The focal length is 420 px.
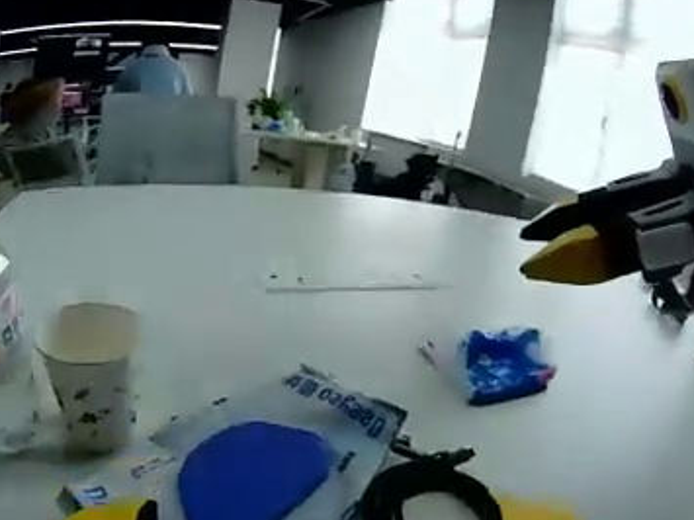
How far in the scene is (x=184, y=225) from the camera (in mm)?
664

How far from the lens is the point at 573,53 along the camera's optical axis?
93.26 inches

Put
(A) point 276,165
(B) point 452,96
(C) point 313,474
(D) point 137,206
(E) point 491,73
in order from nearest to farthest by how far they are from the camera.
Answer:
(C) point 313,474 → (D) point 137,206 → (E) point 491,73 → (B) point 452,96 → (A) point 276,165

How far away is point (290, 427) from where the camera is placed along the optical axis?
0.273 metres

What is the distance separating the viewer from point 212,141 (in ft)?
3.932

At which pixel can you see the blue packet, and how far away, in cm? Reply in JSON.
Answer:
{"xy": [507, 366], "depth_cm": 40.6}

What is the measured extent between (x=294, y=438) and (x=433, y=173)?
8.717ft

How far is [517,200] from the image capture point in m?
2.477

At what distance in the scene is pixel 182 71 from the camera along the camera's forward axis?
7.570 feet

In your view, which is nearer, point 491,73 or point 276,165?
point 491,73

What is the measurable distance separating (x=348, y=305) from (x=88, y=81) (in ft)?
10.464

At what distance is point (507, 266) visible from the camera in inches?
32.61

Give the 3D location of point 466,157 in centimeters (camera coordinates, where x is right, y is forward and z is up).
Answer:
(98.7, 326.5, 86.6)

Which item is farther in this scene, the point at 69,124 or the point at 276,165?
the point at 276,165

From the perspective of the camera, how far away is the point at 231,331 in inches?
15.31

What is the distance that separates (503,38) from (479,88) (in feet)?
1.651

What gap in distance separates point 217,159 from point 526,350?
1.071 metres

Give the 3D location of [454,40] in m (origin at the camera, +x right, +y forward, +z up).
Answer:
(1.029, 3.392, 2.077)
